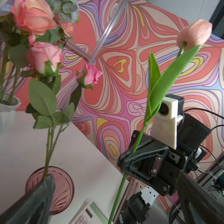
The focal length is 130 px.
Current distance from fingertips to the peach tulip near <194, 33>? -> roughly 19.0 centimeters
